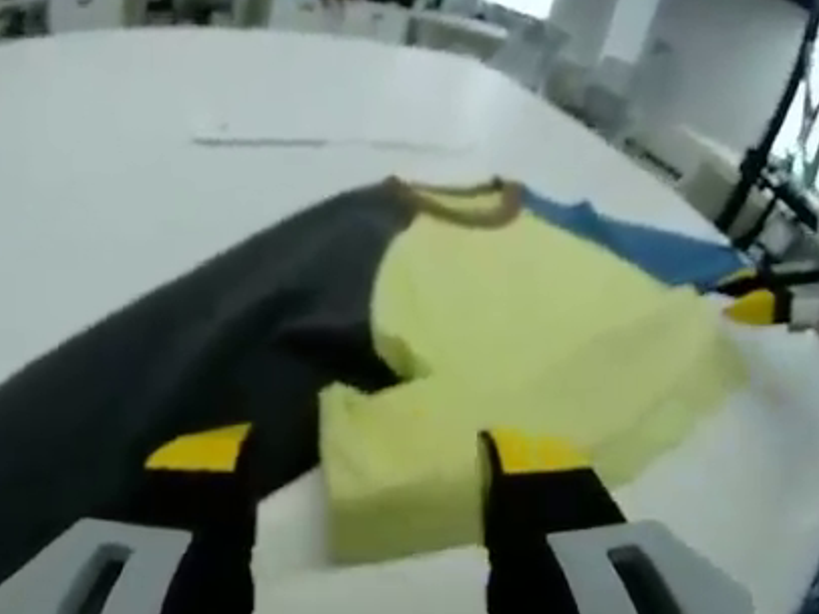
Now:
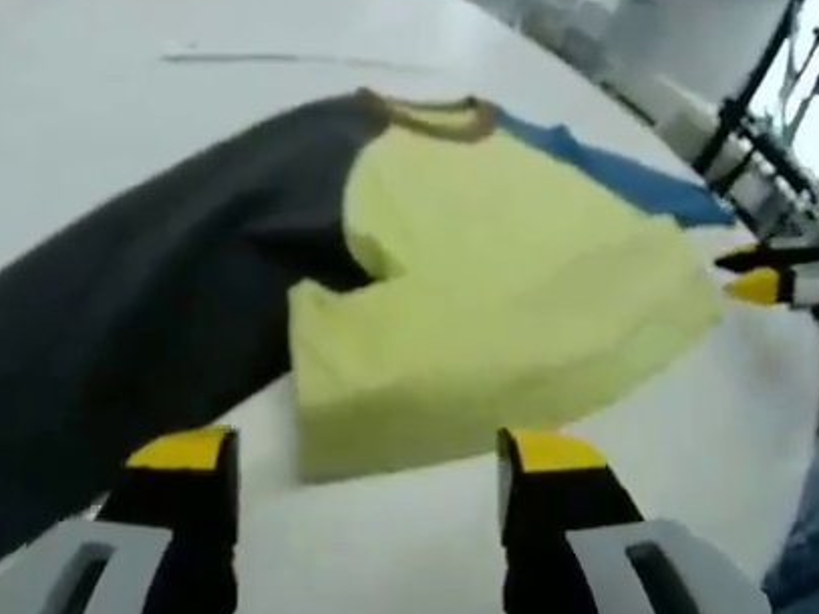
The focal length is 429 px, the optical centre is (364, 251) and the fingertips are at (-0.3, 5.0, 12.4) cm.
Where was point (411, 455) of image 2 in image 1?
[432, 541]
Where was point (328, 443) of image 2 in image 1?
[355, 532]
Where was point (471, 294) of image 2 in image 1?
[494, 387]
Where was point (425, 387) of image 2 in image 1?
[448, 479]
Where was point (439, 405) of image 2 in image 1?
[461, 496]
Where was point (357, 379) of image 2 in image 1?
[383, 476]
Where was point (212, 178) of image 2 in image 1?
[246, 274]
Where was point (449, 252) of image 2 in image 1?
[474, 346]
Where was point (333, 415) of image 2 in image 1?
[360, 510]
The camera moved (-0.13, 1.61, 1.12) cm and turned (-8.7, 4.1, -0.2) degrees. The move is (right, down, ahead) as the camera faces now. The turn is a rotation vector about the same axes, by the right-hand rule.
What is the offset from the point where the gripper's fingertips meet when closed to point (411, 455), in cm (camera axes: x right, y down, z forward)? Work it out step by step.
In image 1: (432, 541)
Lens distortion: too large to triangulate
Depth ≈ 14.5 cm
Right of the camera ≈ 1.7 cm
Down from the camera ≈ 7.5 cm
Offset = (right, down, depth) − fingertips = (1.7, 7.5, 14.5) − (-0.3, 5.0, 12.4) = (2.0, 2.5, 2.1) cm
Between the fingers? no
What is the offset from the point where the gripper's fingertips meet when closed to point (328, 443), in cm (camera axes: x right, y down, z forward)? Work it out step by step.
In image 1: (355, 532)
Lens distortion: too large to triangulate
Depth ≈ 13.3 cm
Right of the camera ≈ -1.2 cm
Down from the camera ≈ 6.4 cm
Offset = (right, down, depth) − fingertips = (-1.2, 6.4, 13.3) − (-0.3, 5.0, 12.4) = (-0.9, 1.4, 0.9) cm
Between the fingers? maybe
